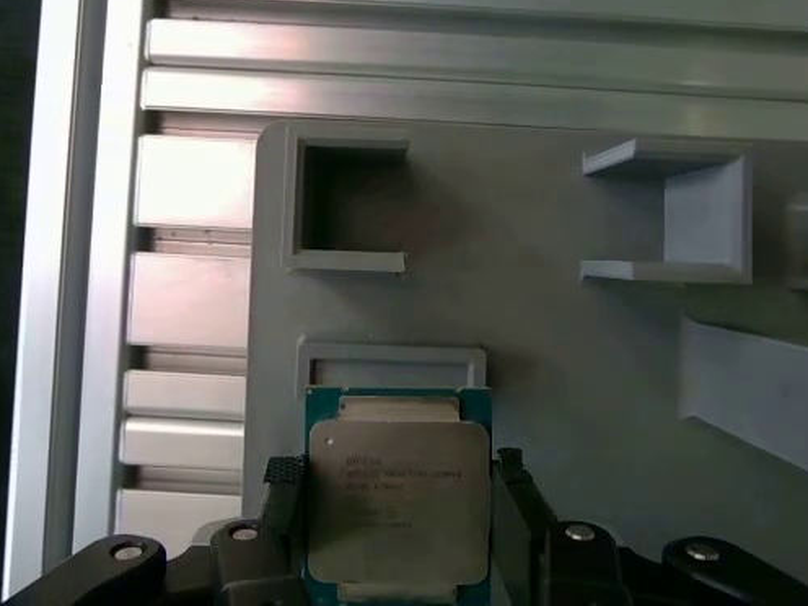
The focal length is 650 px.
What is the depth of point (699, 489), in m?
0.21
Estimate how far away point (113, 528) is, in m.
0.22
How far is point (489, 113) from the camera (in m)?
0.22
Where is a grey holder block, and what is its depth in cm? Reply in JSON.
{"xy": [704, 178], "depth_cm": 18.9}
